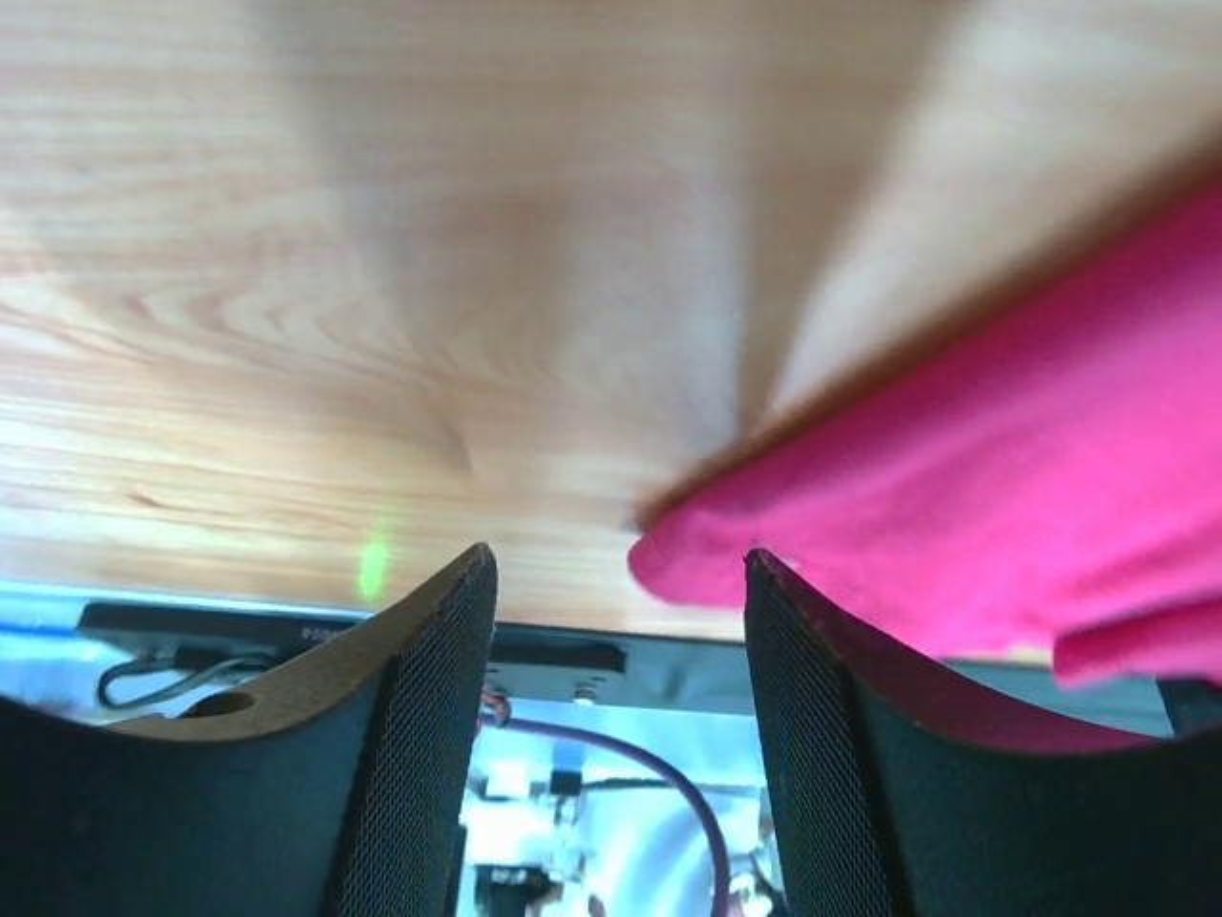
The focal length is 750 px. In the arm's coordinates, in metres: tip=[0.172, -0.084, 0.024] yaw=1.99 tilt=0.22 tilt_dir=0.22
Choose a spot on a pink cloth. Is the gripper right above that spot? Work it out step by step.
Pink cloth: at (1020, 495)
Where the gripper would land: (622, 486)
Gap right in the picture ≈ 0.076 m
Gap up in the picture ≈ 0.013 m
Picture right, in the arm's axes = (cos(yaw), sin(yaw)) = (cos(1.99), sin(1.99)) = (-0.407, 0.913)
Picture up, in the arm's axes = (-sin(yaw), cos(yaw)) = (-0.913, -0.407)
Move = gap right * picture right + gap up * picture up = 0.076 * (-0.407, 0.913) + 0.013 * (-0.913, -0.407) = (-0.043, 0.064) m
Goal = tip + move = (0.172, -0.084) + (-0.043, 0.064) = (0.129, -0.020) m
Length of the move = sqrt((-0.043)^2 + 0.064^2) = 0.077 m
Lined up (within 0.02 m)? 0.077 >= 0.02, so no
